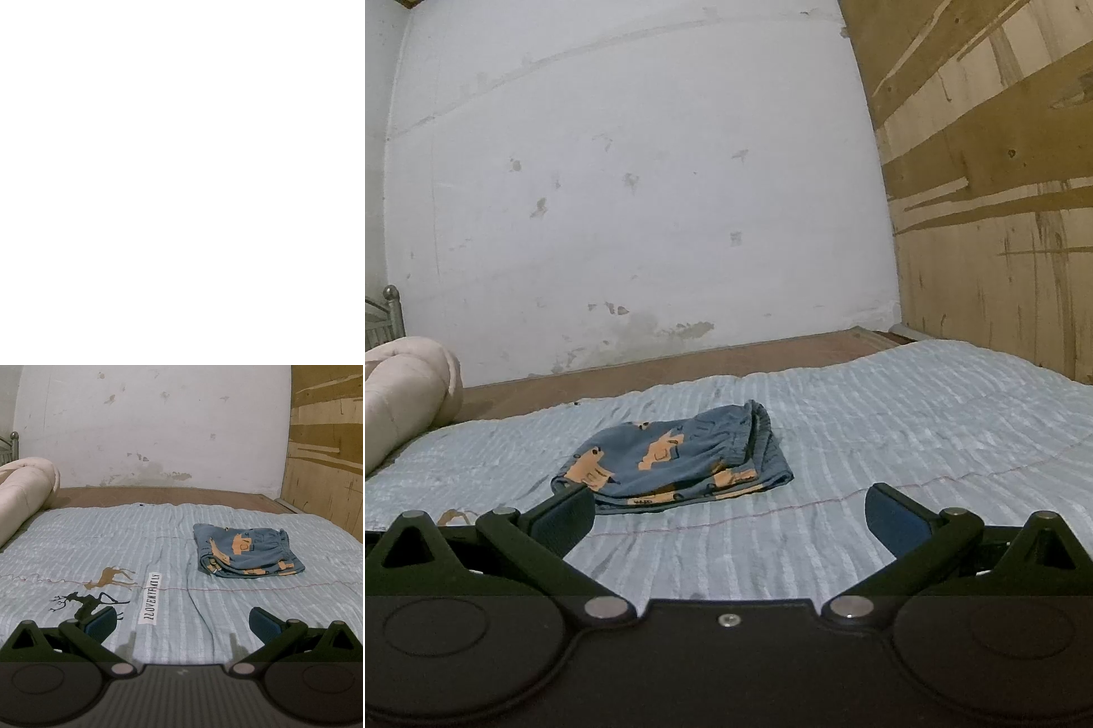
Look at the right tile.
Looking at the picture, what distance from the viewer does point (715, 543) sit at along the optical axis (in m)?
0.29

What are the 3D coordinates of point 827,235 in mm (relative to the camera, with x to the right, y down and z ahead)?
(378, -502, 1537)

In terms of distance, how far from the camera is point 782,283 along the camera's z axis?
1.58 m

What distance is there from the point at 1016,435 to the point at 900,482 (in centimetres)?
15.9

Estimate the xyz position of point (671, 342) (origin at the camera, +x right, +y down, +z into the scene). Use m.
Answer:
(-0.229, -0.086, 1.644)

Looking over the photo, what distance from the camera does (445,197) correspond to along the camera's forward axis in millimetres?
1527

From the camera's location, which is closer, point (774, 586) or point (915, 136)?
point (774, 586)

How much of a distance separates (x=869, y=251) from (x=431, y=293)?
1.98m

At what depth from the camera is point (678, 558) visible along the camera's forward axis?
27.5 cm

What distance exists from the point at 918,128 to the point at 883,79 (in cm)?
31.5

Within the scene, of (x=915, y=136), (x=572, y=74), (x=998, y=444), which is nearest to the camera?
(x=998, y=444)

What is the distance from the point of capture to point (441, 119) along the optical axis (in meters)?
1.44

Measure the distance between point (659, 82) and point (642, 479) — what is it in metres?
1.65

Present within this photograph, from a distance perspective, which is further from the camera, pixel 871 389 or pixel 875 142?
pixel 875 142

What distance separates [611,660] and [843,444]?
0.43 meters

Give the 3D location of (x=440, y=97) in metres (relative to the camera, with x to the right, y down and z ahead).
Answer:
(-1.461, -1.380, 1.411)

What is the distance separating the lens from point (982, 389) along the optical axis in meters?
0.51

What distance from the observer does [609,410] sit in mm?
744

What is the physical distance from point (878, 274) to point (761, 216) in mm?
510

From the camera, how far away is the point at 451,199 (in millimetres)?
1529

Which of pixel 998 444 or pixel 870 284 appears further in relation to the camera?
pixel 870 284

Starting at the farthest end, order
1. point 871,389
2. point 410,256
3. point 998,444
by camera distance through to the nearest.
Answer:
point 410,256
point 871,389
point 998,444

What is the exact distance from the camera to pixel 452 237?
1566 millimetres
